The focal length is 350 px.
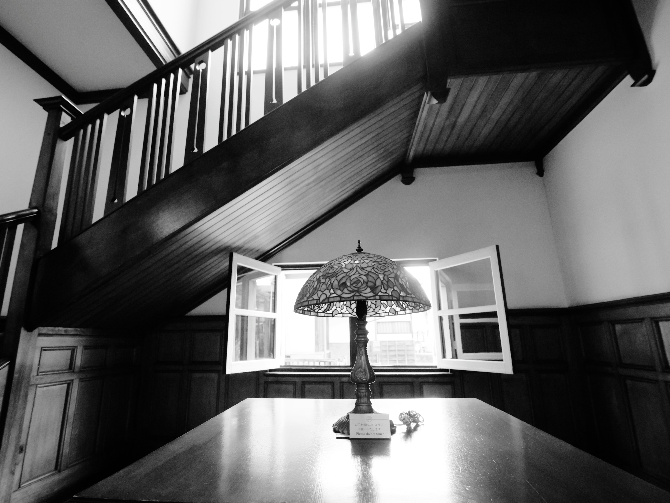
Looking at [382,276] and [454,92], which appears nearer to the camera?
[382,276]

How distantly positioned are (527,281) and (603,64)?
2026 mm

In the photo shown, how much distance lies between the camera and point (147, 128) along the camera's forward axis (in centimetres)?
230

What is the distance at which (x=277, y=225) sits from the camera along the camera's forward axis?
3358 millimetres

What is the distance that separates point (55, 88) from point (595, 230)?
561 cm

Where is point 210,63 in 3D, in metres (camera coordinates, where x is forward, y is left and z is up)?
(2.36, 0.85, 1.27)

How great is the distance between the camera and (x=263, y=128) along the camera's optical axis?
88.4 inches

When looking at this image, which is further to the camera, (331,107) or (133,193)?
(133,193)

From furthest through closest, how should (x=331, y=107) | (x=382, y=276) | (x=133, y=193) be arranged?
(x=133, y=193)
(x=331, y=107)
(x=382, y=276)

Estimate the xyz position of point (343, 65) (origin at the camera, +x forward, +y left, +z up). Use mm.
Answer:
(2370, -57, 1246)

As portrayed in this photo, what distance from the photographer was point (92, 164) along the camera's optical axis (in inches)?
90.6

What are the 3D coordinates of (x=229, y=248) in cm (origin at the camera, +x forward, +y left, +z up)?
(318, 96, 3)

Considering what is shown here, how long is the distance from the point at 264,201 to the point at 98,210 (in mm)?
2612

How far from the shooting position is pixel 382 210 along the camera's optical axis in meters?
4.07

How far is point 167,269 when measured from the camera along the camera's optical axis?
2.71m

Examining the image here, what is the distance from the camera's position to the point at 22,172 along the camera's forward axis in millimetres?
3237

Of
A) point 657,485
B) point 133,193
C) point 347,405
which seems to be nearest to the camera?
point 347,405

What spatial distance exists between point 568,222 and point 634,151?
993 millimetres

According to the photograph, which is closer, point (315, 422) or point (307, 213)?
point (315, 422)

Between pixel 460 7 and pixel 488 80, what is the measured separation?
56 cm

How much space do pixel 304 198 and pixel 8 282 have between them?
121 inches

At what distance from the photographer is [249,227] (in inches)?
117

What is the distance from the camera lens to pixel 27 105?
3.34 metres
